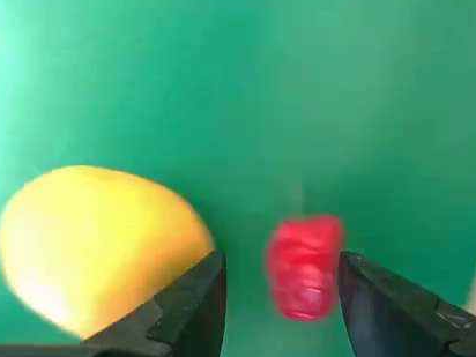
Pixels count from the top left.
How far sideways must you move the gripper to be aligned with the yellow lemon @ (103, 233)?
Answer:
left by 2.1 in
